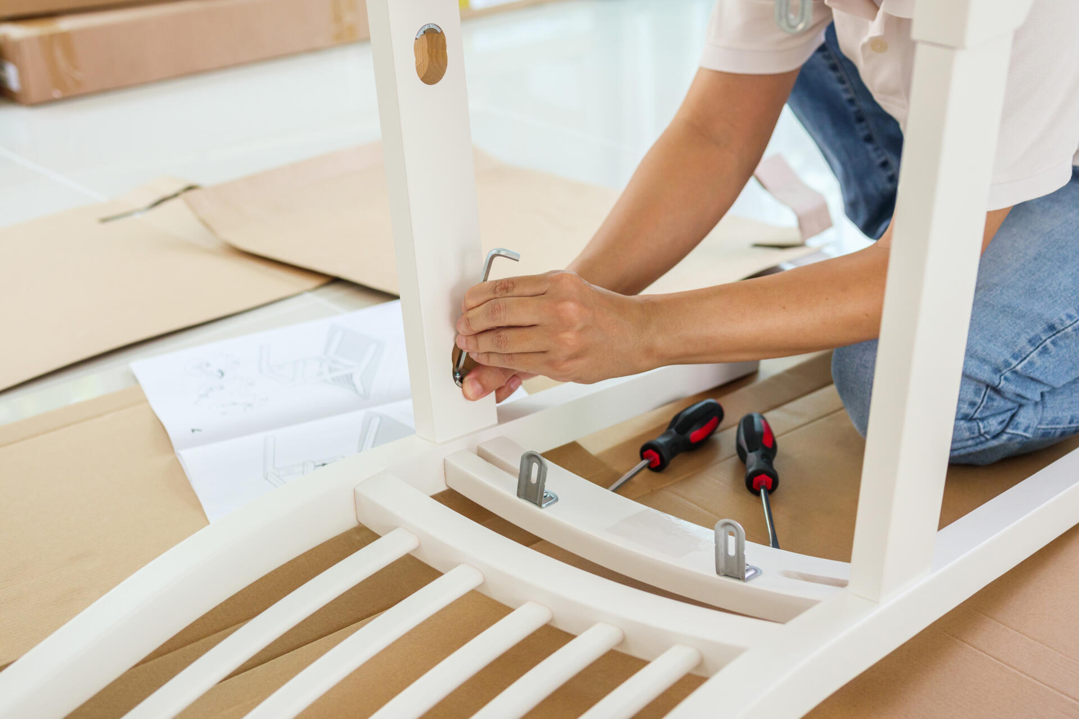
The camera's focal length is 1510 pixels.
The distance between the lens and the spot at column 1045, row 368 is 1.63 meters.
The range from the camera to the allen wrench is 1.52 meters.
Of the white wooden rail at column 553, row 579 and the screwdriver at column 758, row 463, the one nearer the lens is the white wooden rail.
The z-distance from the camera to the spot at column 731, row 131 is 1.79 meters.
